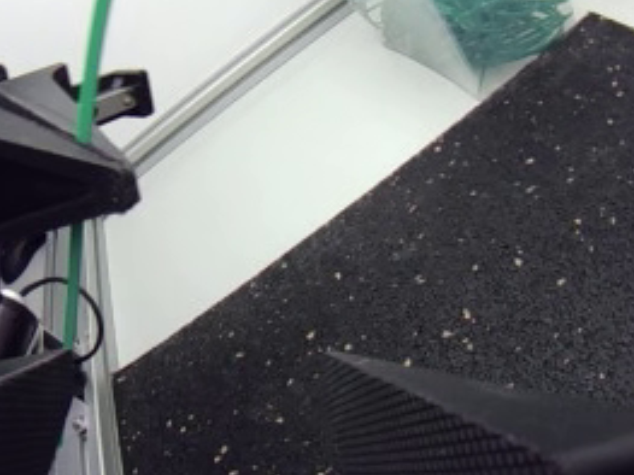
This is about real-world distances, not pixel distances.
How far is it from the point at [317, 256] over to the point at [182, 213]? Roughly is fine.
about 0.24m
How far is it from the point at [382, 309] over to the point at [391, 355]? Roughly is fine.
about 0.04m
How far is it from the point at [235, 425] over to the point at [553, 215]? Roughly is fine.
about 0.27m
